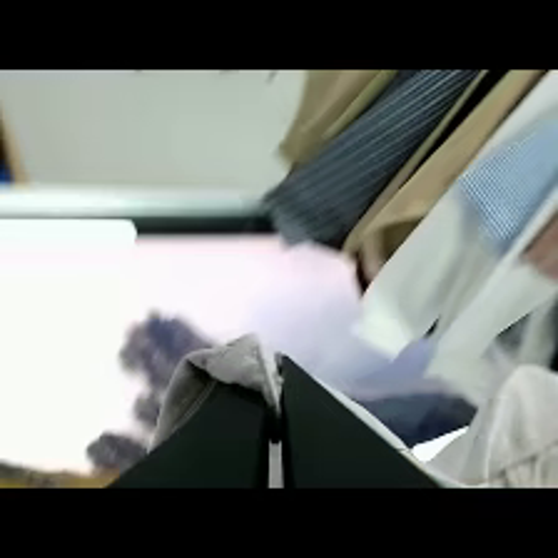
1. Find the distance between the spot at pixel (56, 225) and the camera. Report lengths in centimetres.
106.2
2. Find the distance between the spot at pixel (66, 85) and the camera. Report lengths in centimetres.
107.1
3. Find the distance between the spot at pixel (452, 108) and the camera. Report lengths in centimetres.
104.8
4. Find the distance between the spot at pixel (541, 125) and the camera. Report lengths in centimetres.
82.3
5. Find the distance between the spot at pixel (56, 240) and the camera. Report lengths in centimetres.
103.8
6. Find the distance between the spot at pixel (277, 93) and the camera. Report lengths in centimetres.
122.0
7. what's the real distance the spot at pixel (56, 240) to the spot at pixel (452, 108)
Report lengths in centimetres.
72.9
